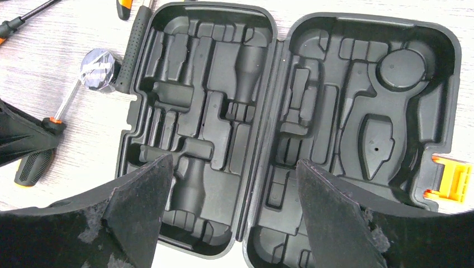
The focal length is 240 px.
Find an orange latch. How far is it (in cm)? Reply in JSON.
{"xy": [451, 178], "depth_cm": 21.7}
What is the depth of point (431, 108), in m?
0.199
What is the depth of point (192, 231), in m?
0.268
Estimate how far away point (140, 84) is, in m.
0.266
